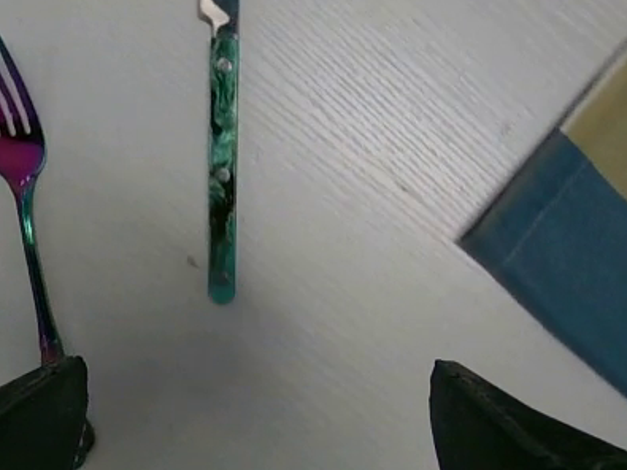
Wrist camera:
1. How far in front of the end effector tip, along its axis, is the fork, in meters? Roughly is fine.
0.16
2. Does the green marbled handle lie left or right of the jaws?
left
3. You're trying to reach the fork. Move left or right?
left
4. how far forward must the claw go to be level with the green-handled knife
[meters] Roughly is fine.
0.19
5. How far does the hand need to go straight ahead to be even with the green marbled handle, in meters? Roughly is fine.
0.15
